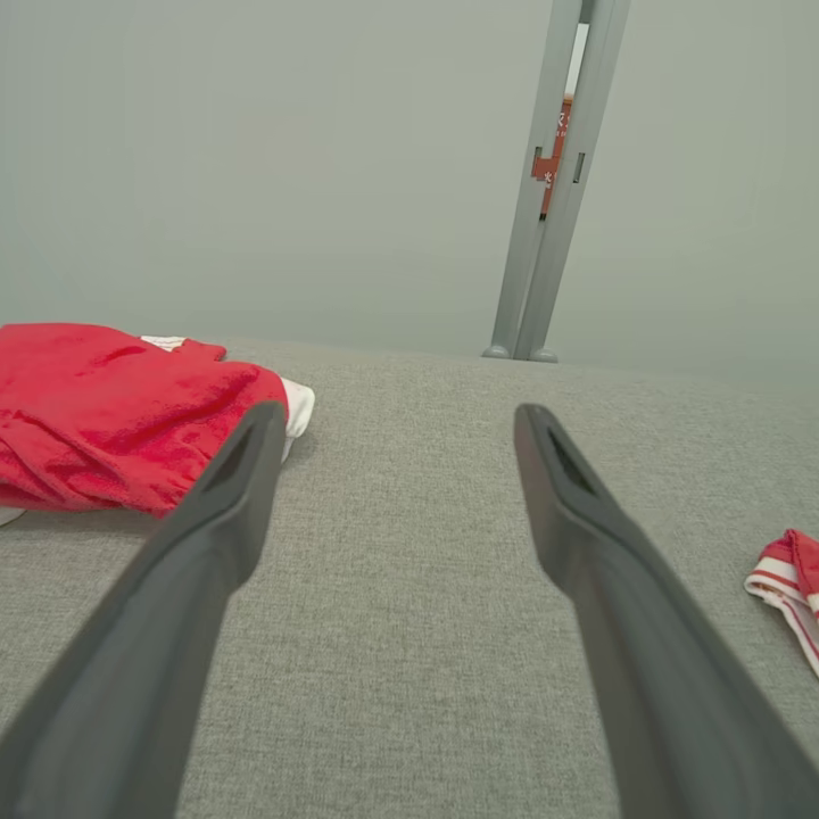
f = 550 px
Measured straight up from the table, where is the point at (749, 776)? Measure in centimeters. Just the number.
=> 14.7
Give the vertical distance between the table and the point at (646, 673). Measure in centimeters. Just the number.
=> 14.5
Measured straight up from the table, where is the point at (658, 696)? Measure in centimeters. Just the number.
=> 14.5
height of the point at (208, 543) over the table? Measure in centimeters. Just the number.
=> 14.3
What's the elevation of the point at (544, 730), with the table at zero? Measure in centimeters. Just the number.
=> 0.0
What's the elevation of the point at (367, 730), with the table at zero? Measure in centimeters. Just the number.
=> 0.0
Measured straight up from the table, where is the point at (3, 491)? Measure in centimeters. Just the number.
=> 2.5
